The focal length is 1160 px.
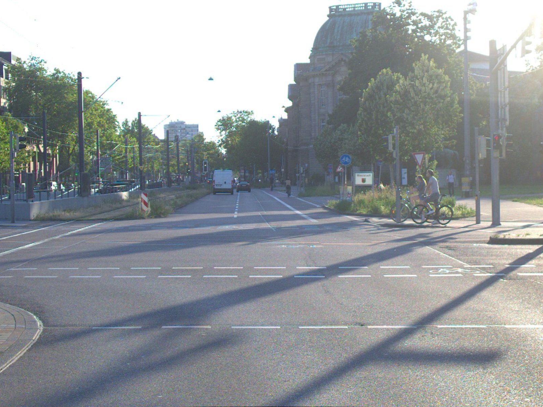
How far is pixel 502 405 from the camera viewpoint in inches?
317

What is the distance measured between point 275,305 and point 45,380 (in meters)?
5.41

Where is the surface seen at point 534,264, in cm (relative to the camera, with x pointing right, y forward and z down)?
(465, 2060, 107)

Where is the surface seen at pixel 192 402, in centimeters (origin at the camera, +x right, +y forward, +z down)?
(-54, 791, 134)

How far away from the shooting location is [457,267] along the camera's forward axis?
20016 mm

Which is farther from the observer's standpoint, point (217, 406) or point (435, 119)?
point (435, 119)

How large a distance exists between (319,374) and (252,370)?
584 millimetres

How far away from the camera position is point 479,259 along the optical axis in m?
21.6

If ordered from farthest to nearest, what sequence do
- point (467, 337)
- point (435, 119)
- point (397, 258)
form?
point (435, 119) > point (397, 258) > point (467, 337)

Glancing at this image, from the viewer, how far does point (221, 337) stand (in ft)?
37.4

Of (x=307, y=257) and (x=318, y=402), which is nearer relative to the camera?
(x=318, y=402)

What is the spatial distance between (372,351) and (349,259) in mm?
11773

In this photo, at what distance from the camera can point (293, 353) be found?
33.4 feet

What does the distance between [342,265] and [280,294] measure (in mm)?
5074

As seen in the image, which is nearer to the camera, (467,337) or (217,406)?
(217,406)

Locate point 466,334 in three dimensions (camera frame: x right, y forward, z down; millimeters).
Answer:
(1944, 11628, 1300)

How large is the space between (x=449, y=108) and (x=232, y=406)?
48230 millimetres

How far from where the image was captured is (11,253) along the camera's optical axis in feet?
81.8

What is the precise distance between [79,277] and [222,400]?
33.7ft

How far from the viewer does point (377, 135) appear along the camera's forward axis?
229 feet

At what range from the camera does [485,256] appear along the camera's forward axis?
888 inches

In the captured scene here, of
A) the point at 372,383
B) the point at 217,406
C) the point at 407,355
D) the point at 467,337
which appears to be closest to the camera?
the point at 217,406

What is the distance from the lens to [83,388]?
8.60 metres
